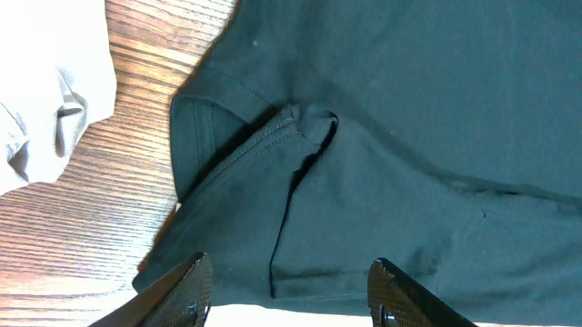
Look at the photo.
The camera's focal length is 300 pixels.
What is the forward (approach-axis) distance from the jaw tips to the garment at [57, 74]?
2.7 inches
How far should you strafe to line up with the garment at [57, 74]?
left by 4.2 inches
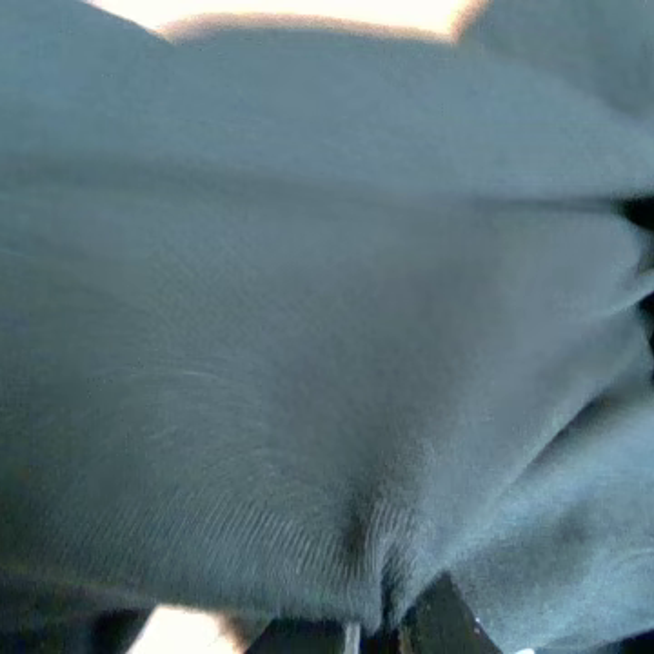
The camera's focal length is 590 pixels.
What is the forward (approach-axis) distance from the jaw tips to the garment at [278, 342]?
3.2 inches
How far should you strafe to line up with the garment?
left by 1.1 inches
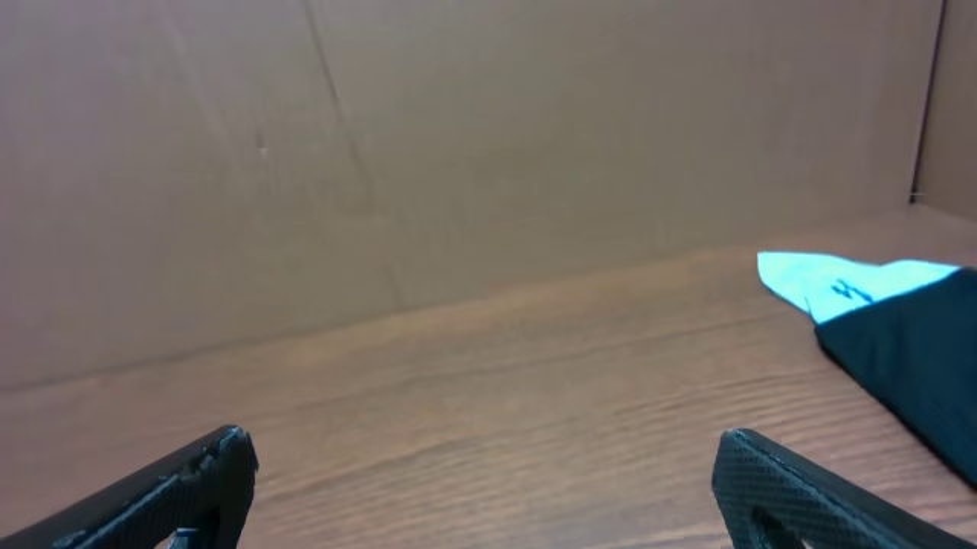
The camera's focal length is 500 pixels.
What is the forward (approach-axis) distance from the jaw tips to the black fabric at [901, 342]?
10.1 inches
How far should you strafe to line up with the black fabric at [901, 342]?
right by 12.8 inches
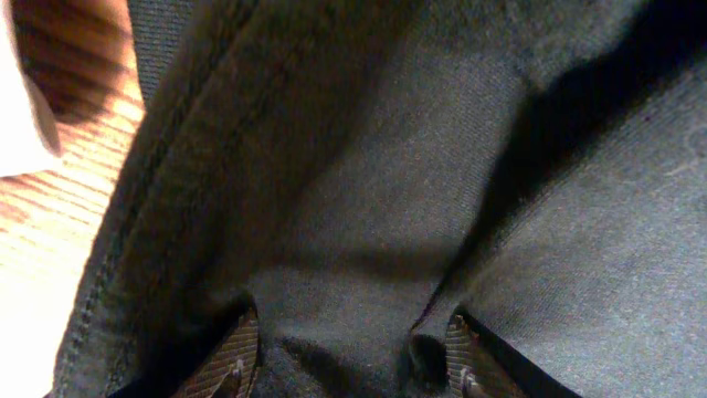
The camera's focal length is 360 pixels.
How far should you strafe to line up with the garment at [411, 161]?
right by 0.5 inches
